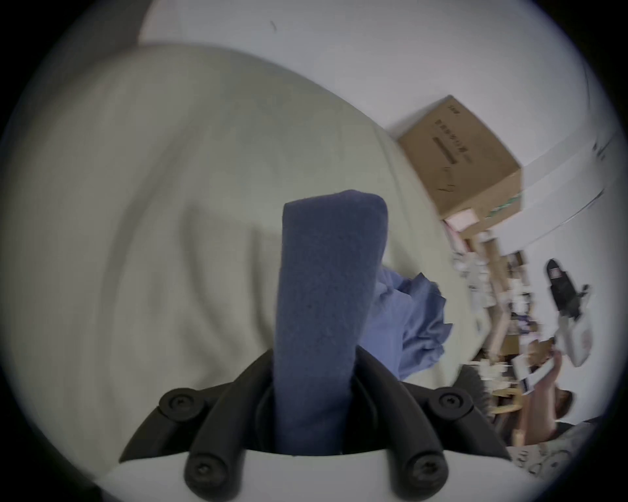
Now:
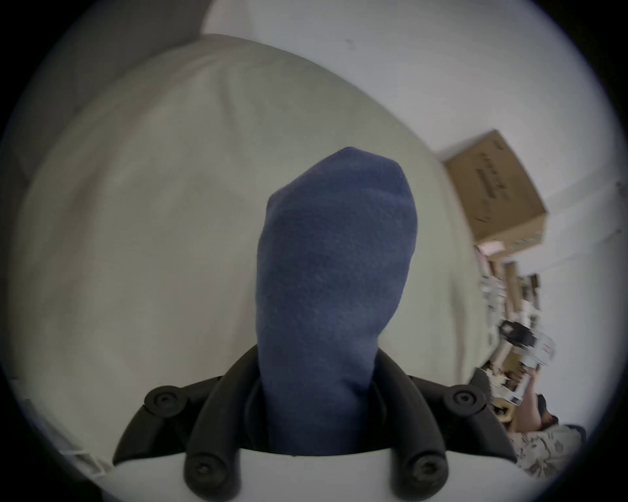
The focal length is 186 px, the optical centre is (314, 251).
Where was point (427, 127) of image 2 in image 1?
[371, 100]
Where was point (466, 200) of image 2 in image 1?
[426, 173]
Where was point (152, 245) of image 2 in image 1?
out of view
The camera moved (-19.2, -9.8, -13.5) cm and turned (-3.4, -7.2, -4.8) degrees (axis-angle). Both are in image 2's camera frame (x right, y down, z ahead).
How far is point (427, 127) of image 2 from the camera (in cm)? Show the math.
Same point in image 1: (371, 100)
Lens distortion: too large to triangulate
Depth by eye: about 77.4 cm
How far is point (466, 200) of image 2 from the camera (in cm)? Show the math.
Same point in image 1: (426, 173)
Lens distortion: too large to triangulate
Depth by eye: about 83.2 cm
